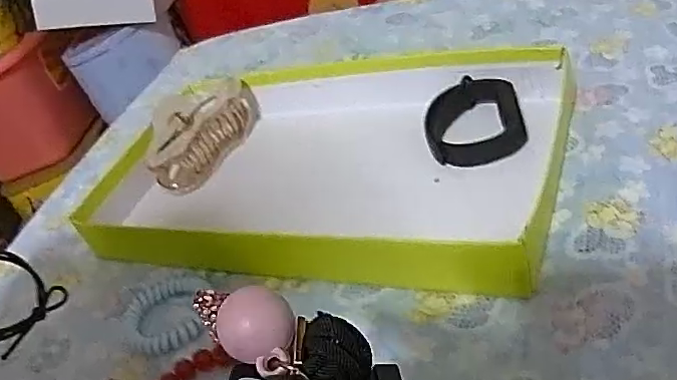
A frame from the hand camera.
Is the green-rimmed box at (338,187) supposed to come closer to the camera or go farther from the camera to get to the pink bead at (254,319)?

closer

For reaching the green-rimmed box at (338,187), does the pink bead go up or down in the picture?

up

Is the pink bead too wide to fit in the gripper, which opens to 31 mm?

no

